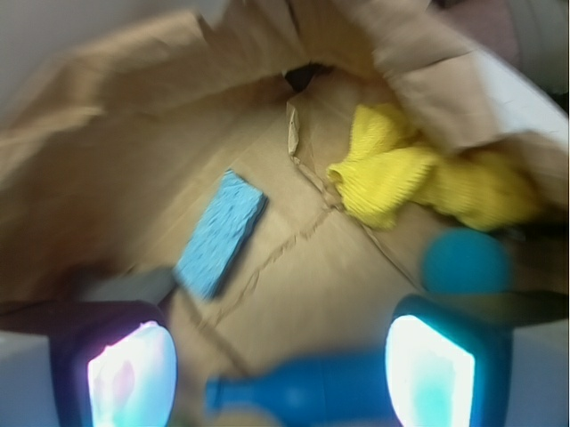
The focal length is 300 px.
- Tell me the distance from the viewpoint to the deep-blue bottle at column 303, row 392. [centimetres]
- 13.2 centimetres
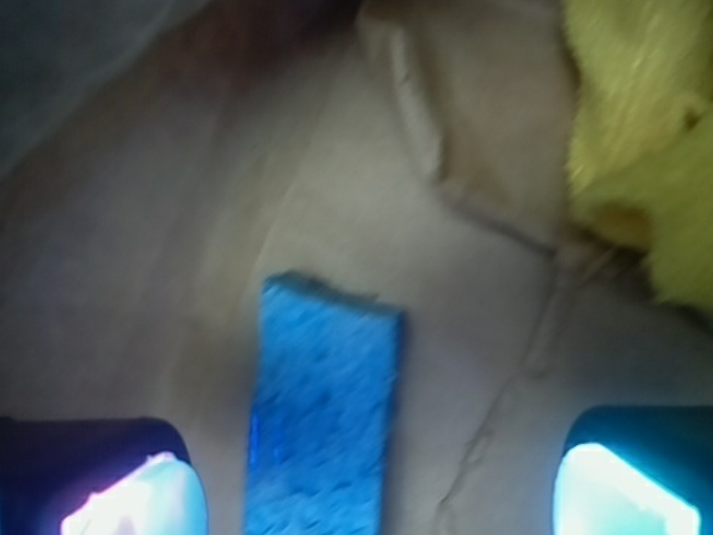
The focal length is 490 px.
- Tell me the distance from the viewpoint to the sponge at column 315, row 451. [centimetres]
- 8.8 centimetres
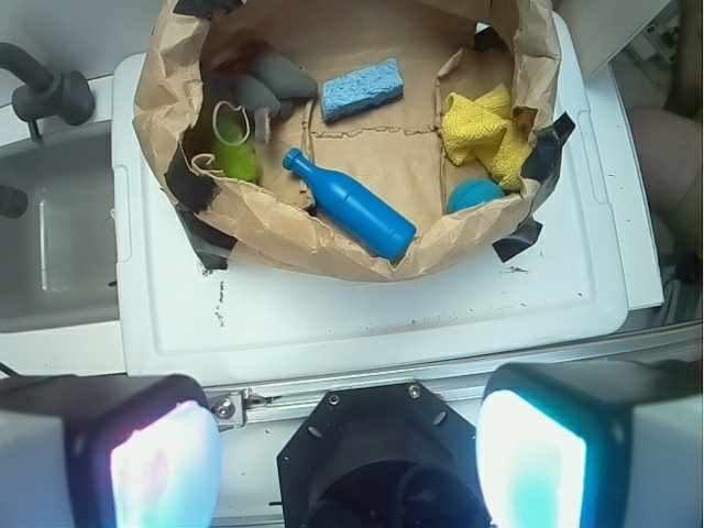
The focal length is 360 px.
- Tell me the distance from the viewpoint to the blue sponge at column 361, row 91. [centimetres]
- 27.8 centimetres
